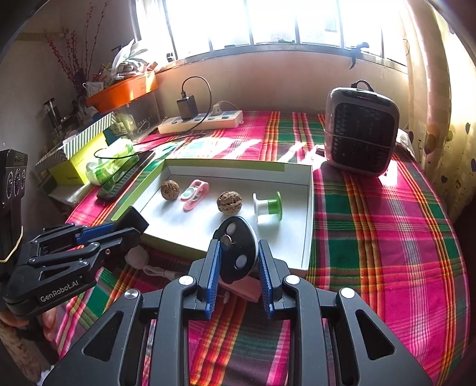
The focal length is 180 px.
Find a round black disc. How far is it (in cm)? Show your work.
Location: (236, 249)
Edges: (230, 216), (242, 278)
Size in the image = sqrt((242 - 230)**2 + (278 - 216)**2) = 63 px
Actual size ~ 4.4 cm
Distance from the camera = focal length * actual size / size in the image = 180 * 4.4 / 63 = 12.6 cm
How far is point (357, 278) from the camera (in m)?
0.14
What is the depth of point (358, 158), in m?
0.23
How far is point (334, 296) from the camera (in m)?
0.07
